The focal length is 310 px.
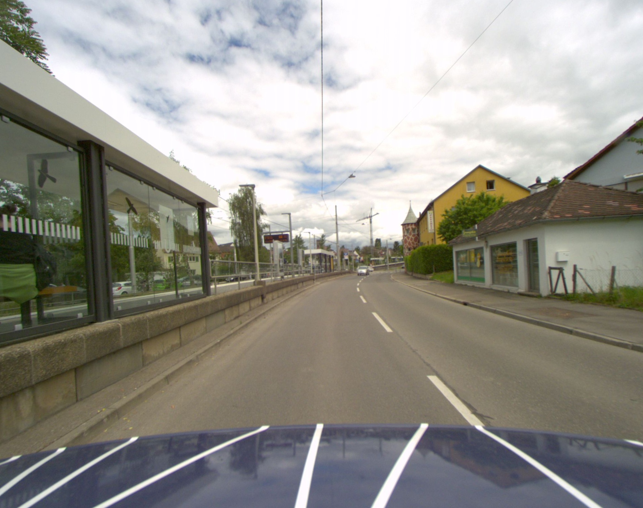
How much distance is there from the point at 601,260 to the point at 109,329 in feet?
45.5

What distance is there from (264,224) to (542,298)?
39.5 m

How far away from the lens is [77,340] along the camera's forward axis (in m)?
3.72

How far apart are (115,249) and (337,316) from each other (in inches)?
273

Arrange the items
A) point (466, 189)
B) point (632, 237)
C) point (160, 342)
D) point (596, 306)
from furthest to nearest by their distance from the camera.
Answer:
point (466, 189)
point (632, 237)
point (596, 306)
point (160, 342)

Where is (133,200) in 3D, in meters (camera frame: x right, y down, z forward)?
(-3.79, -1.07, 6.28)

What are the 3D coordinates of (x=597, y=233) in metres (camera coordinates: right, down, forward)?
(9.27, -0.68, 10.50)

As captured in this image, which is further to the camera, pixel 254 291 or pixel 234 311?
pixel 254 291

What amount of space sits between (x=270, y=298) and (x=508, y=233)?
1048 cm

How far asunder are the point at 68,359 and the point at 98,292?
998mm

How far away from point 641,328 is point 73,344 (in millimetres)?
9815

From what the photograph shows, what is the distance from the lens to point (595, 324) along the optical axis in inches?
270

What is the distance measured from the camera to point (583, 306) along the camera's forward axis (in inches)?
354

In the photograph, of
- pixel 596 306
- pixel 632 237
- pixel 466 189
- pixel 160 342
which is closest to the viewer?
pixel 160 342

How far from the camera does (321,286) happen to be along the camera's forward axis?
2518 cm

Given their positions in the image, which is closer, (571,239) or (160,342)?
(160,342)

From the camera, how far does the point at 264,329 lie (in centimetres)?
856

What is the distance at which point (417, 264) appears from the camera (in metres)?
31.6

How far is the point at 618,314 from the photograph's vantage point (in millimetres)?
7687

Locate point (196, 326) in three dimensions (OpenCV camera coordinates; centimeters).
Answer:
(-255, 148, 621)

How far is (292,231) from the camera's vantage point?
68.1ft

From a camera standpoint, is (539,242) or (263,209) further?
(263,209)

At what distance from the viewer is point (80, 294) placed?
12.1ft
